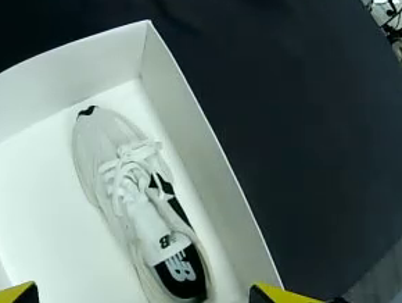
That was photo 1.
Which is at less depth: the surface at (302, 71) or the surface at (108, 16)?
surface at (108, 16)
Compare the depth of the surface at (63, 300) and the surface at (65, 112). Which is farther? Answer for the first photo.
surface at (65, 112)
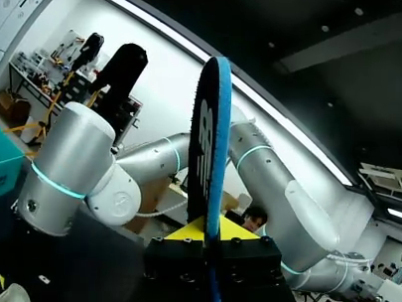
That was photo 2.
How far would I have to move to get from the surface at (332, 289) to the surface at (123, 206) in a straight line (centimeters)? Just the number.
50.8
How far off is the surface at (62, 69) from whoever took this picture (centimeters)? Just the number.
262.6
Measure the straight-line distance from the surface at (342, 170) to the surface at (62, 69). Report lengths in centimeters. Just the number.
542.2
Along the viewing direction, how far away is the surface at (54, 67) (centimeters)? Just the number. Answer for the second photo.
257.1
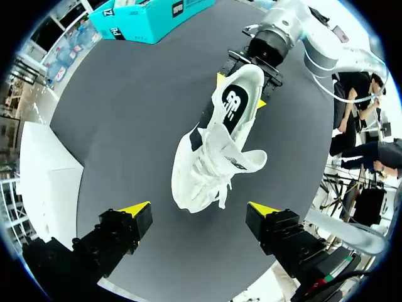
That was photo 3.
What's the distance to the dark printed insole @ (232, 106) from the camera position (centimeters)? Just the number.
24.6
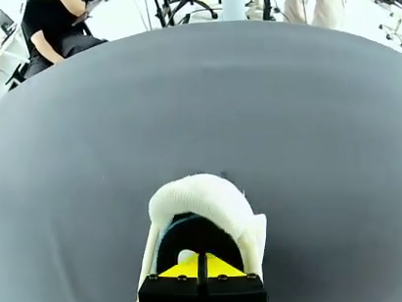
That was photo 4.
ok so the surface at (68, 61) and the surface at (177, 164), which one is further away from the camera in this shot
surface at (68, 61)
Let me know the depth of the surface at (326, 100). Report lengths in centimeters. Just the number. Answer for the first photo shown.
52.1
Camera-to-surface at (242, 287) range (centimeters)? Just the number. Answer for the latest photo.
7.1
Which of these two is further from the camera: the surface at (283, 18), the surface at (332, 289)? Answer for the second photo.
surface at (283, 18)
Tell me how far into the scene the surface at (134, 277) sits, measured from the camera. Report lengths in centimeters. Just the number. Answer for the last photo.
17.9
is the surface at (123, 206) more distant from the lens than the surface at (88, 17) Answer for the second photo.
no
